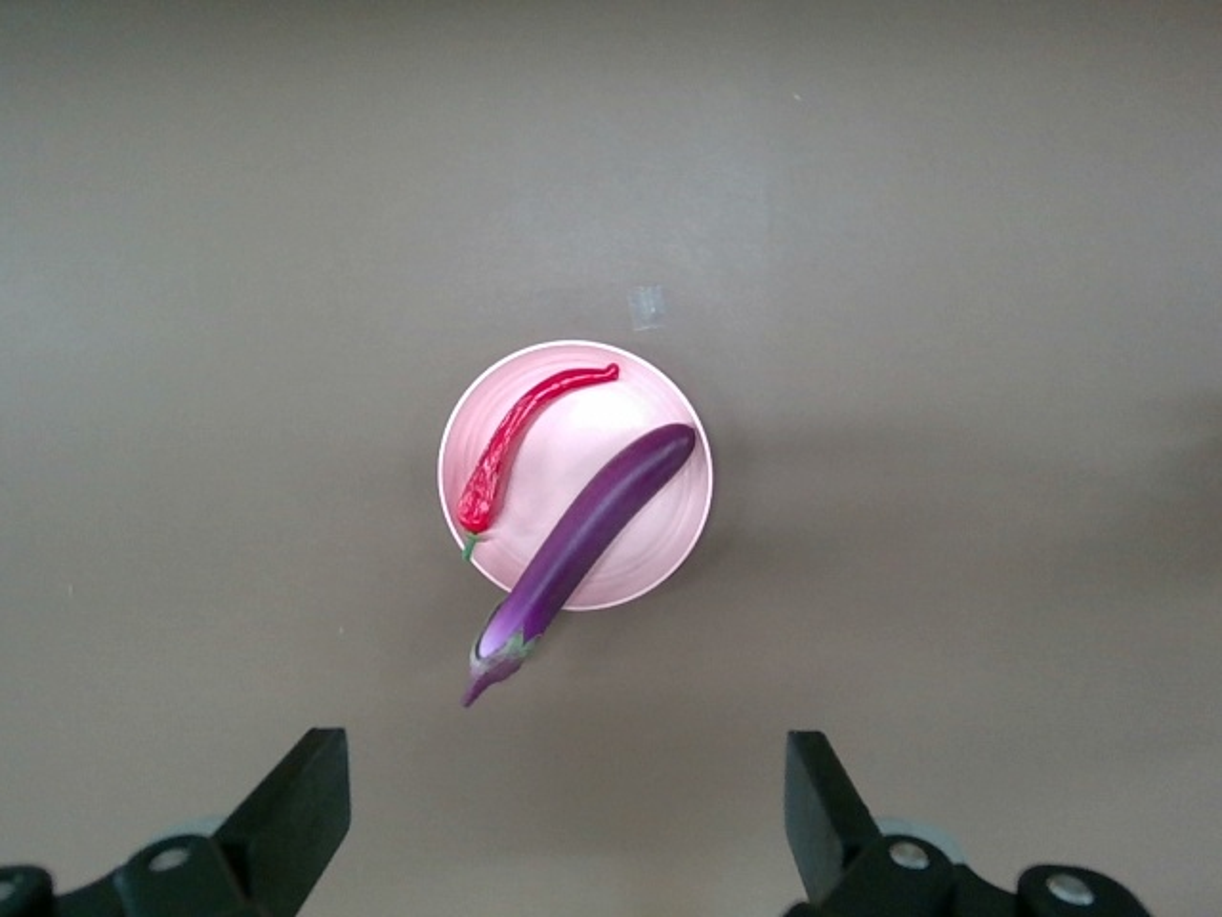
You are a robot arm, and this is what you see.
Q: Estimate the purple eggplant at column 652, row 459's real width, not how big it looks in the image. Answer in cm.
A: 3.6cm
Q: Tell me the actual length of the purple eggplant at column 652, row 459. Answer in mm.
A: 229mm
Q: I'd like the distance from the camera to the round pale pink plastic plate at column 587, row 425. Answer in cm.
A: 54.0cm
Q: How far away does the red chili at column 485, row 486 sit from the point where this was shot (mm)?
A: 526mm
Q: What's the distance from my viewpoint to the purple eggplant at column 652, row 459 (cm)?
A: 50.6cm
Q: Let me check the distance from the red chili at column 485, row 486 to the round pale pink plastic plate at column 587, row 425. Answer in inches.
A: 3.3in
